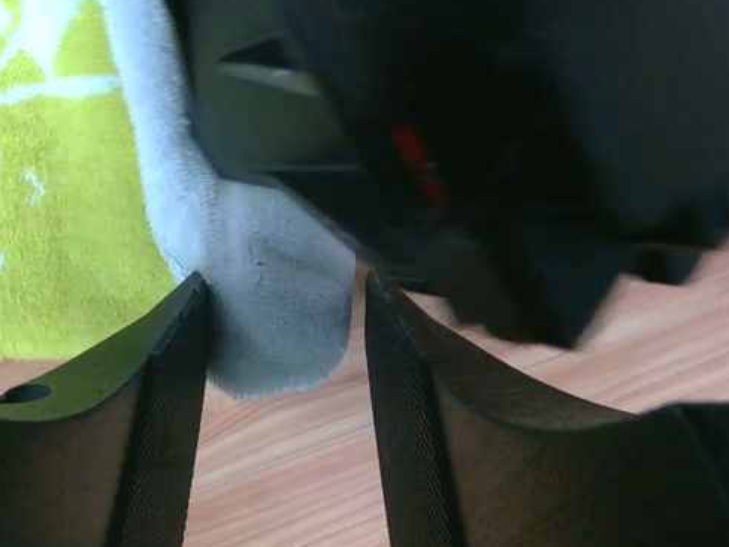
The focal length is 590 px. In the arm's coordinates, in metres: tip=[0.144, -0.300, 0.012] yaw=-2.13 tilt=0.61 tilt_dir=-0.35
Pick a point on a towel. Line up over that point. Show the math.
Towel: at (12, 189)
Where the gripper would land: (289, 292)
Offset right in the image ≈ -0.068 m
Offset up in the image ≈ 0.027 m
Image right, in the arm's axes = (cos(yaw), sin(yaw)) = (cos(-2.13), sin(-2.13)) = (-0.531, -0.848)
Image up, in the arm's axes = (-sin(yaw), cos(yaw)) = (0.848, -0.531)
Move = offset right * image right + offset up * image up = -0.068 * (-0.531, -0.848) + 0.027 * (0.848, -0.531) = (0.059, 0.043) m
Goal = tip + move = (0.144, -0.300) + (0.059, 0.043) = (0.203, -0.257) m
Length of the move = sqrt(0.059^2 + 0.043^2) = 0.073 m
Lined up before the move (within 0.02 m)? 0.073 >= 0.02, so no
